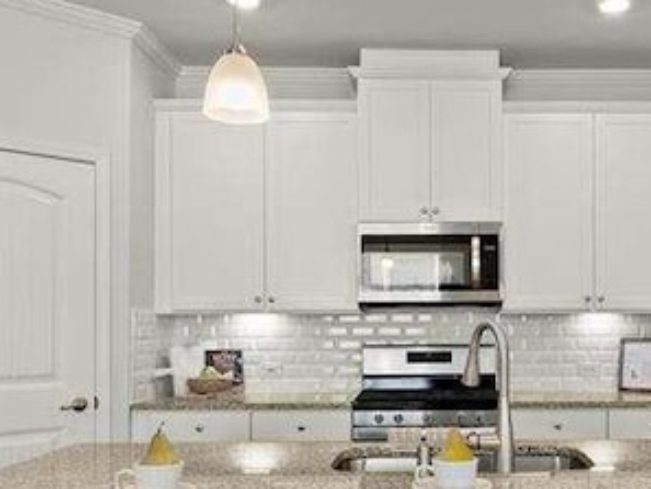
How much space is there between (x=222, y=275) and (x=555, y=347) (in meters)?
1.76

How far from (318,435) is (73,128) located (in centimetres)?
175

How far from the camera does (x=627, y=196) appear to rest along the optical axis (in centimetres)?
413

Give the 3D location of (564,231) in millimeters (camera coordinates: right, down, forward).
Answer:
(1189, -69, 4159)

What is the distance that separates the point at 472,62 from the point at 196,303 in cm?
182

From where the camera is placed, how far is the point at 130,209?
4162mm

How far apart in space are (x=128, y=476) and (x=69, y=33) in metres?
2.73

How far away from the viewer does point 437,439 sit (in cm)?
226

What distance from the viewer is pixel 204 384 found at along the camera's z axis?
4.36 m

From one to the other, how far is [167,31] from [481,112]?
1.53 meters

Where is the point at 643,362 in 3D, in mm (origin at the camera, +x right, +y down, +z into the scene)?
(1643, 608, 4217)

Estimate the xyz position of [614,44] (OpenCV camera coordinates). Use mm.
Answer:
(1416, -979, 4126)

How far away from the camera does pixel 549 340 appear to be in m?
4.39

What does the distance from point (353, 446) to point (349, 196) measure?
2.07 metres

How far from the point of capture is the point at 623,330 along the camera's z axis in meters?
4.34

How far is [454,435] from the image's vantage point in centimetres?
147

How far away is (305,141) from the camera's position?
173 inches

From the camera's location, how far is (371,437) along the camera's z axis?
13.1 ft
